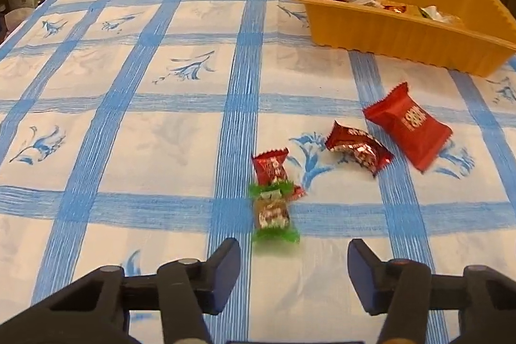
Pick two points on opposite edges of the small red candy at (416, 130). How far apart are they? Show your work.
Actual span ≈ 6.2 cm
Opposite edges: (384, 98), (438, 152)
Span in the image = √((438 − 384)² + (152 − 98)²) = 76 px
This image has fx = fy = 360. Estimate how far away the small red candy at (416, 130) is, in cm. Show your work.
Depth = focal length × actual span ÷ span in the image = 360 × 6.2 ÷ 76 = 29.4 cm
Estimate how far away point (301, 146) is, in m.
0.278
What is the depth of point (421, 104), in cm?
32.7
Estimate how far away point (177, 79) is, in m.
0.323
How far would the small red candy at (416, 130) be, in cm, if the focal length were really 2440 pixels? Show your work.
Depth = focal length × actual span ÷ span in the image = 2440 × 6.2 ÷ 76 = 199.1 cm
